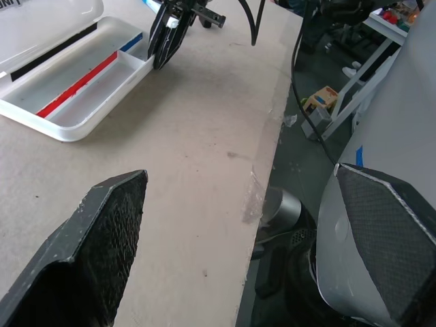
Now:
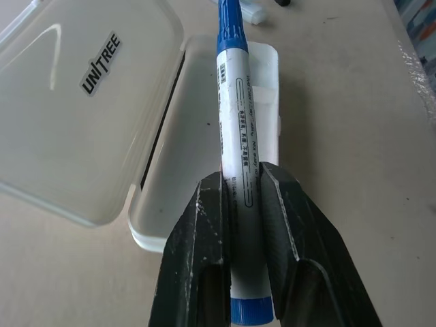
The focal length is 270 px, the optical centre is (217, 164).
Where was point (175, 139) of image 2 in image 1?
[61, 66]
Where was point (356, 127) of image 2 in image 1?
[206, 103]
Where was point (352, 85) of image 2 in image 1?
[222, 82]
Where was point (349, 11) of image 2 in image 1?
[255, 44]
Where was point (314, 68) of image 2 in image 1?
[200, 65]
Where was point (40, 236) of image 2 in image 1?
out of view
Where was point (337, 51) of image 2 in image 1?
[227, 62]
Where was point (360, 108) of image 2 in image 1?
[217, 95]
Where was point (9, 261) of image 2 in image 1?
out of view
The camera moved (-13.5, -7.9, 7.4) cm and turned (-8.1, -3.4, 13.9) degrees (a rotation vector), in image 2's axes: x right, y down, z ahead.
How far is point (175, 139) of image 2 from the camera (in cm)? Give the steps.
Same point in image 1: (61, 66)
Lens distortion: small
With the camera's turn undone = (61, 66) rotated by (8.1, 3.4, -13.9) degrees = (51, 65)
Disparity in x = 51 - 175 = -124 px
Pixels from centre = 51 - 217 = -166 px
Depth = (focal length * move right - pixels from centre * move ahead) / disparity = (270 * (-13.5) - (-166) * 7.4) / (-124) = (-3645 - (-1228.4)) / (-124) = -2416.6 / (-124) = 19.5 cm
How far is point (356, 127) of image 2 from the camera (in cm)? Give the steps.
Same point in image 1: (206, 103)
Lens distortion: small
With the camera's turn undone = (206, 103) rotated by (8.1, 3.4, -13.9) degrees = (202, 65)
Disparity in x = 202 - 356 = -154 px
Pixels from centre = 202 - 217 = -15 px
Depth = (focal length * move right - pixels from centre * move ahead) / disparity = (270 * (-13.5) - (-15) * 7.4) / (-154) = (-3645 - (-111)) / (-154) = -3534 / (-154) = 22.9 cm
